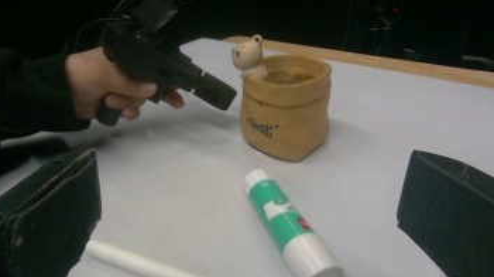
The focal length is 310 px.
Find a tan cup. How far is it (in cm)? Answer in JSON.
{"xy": [284, 120], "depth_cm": 25.8}
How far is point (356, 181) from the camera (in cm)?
24.9
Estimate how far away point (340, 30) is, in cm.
156.7
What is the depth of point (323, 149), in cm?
29.3
